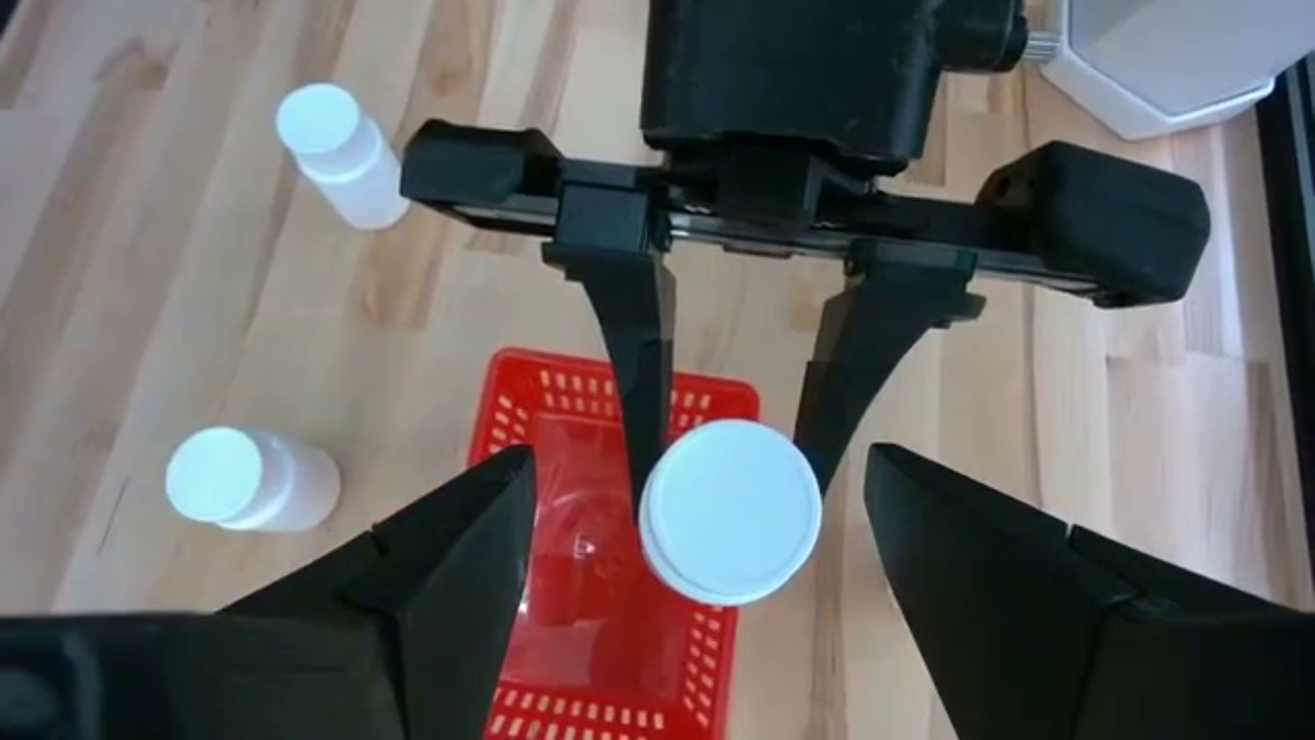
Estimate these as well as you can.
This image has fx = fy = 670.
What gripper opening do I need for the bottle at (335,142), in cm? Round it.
roughly 4 centimetres
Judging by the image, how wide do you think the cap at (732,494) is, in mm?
roughly 38 millimetres
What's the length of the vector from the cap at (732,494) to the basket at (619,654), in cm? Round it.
roughly 20 centimetres
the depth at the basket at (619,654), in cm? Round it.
roughly 30 centimetres
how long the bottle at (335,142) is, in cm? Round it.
roughly 8 centimetres
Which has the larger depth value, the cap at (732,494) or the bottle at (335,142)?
the bottle
